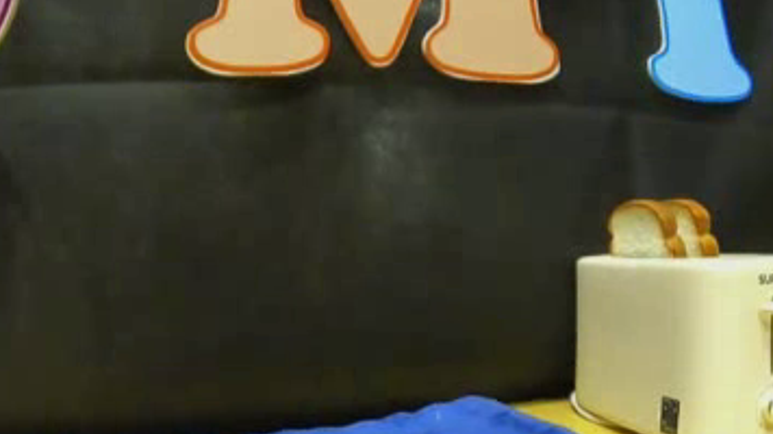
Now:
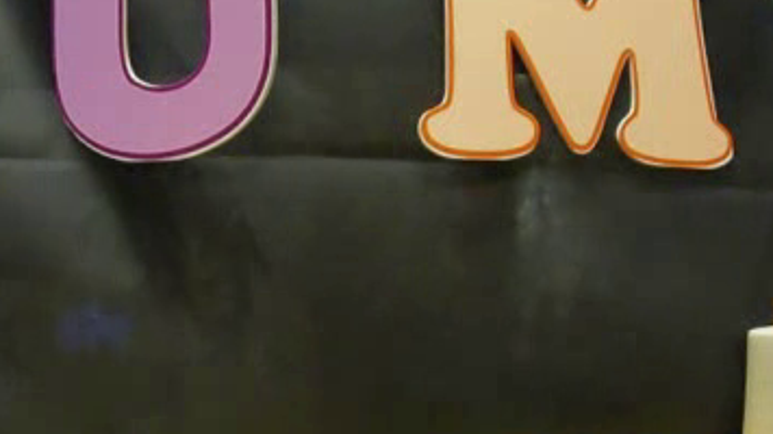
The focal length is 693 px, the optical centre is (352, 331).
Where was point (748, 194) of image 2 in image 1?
[577, 112]
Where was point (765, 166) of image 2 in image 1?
[597, 82]
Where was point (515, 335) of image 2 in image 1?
[305, 272]
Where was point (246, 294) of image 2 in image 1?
[4, 240]
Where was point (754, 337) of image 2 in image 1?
[584, 266]
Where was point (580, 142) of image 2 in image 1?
[379, 54]
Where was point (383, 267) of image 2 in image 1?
[151, 203]
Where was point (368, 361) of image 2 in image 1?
[140, 308]
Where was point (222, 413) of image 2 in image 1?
out of view
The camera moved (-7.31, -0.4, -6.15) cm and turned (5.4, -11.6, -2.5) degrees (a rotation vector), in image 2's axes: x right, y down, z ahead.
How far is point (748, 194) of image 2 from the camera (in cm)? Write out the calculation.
Same point in image 1: (577, 112)
Lens distortion: too large to triangulate
Depth by eye ≈ 63.5 cm
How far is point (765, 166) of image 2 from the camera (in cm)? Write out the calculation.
Same point in image 1: (597, 82)
Lens distortion: too large to triangulate
Depth by eye ≈ 63.3 cm
